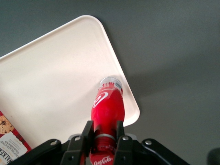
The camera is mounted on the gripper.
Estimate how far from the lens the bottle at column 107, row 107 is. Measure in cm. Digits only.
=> 16.6
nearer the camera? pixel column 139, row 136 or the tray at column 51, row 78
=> tray at column 51, row 78
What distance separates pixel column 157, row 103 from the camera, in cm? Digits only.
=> 31.4
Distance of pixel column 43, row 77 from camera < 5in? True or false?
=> false
